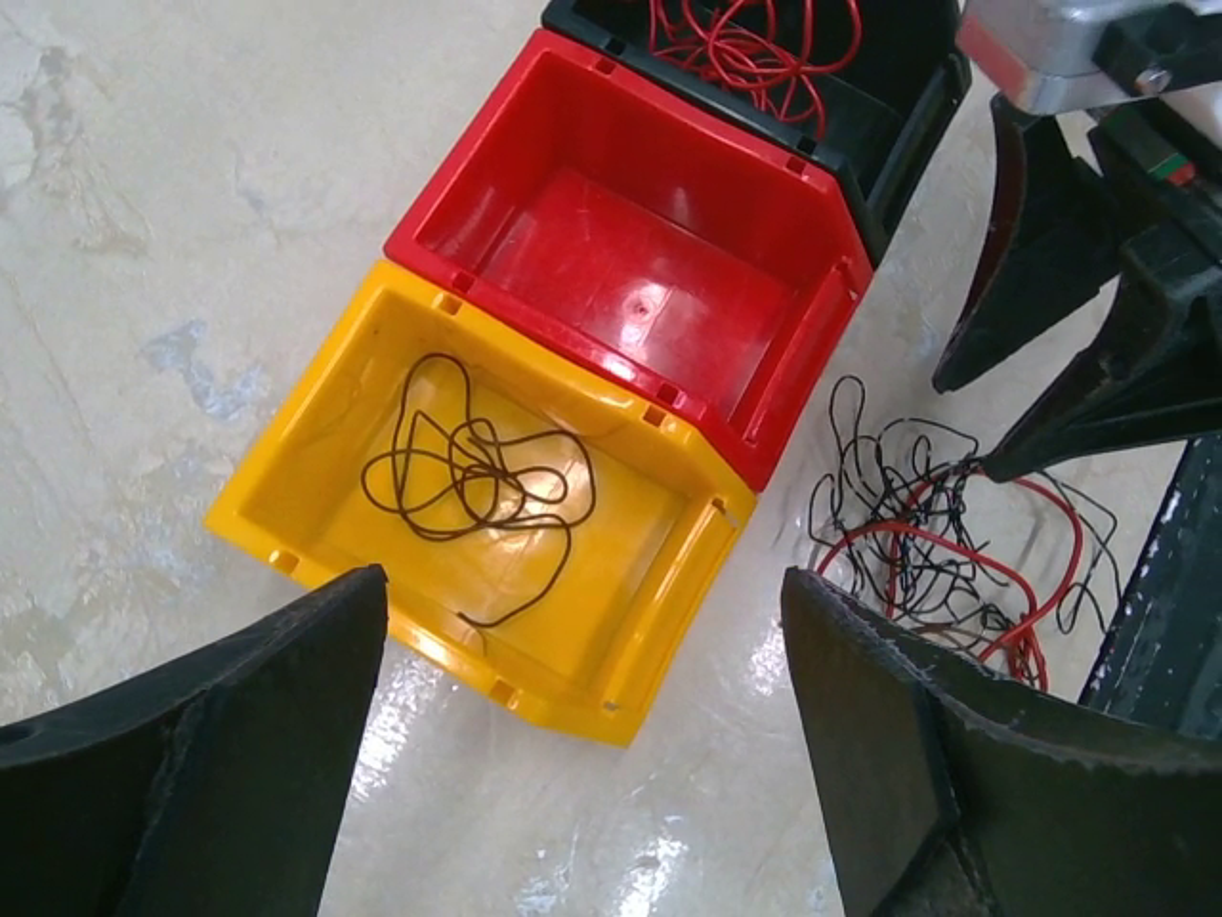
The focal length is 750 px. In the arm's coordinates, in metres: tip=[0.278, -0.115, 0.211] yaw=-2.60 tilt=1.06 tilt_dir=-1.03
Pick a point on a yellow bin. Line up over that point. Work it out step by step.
Yellow bin: pixel (579, 663)
Where the gripper would land: (592, 610)
Offset right in the image ≈ -0.006 m
Offset up in the image ≈ -0.023 m
Image right, in the arm's axes = (cos(yaw), sin(yaw)) = (cos(-2.60), sin(-2.60)) = (-0.857, -0.516)
Image up, in the arm's axes = (-sin(yaw), cos(yaw)) = (0.516, -0.857)
Move = offset right × image right + offset up × image up = -0.006 × (-0.857, -0.516) + (-0.023) × (0.516, -0.857) = (-0.007, 0.023) m
Goal = tip + move = (0.278, -0.115) + (-0.007, 0.023) = (0.271, -0.092) m
Length of the move = √((-0.007)² + 0.023²) = 0.024 m
Lined up already (within 0.02 m)? 0.024 ≥ 0.02, so no
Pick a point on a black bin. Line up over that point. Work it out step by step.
Black bin: pixel (892, 104)
Where the gripper would land: (592, 610)
Offset right in the image ≈ 0.157 m
Offset up in the image ≈ 0.265 m
Image right, in the arm's axes = (cos(yaw), sin(yaw)) = (cos(-2.60), sin(-2.60)) = (-0.857, -0.516)
Image up, in the arm's axes = (-sin(yaw), cos(yaw)) = (0.516, -0.857)
Move = offset right × image right + offset up × image up = 0.157 × (-0.857, -0.516) + 0.265 × (0.516, -0.857) = (0.002, -0.308) m
Goal = tip + move = (0.278, -0.115) + (0.002, -0.308) = (0.280, -0.423) m
Length of the move = √(0.002² + (-0.308)²) = 0.308 m
Lined up already (within 0.02 m)? 0.308 ≥ 0.02, so no
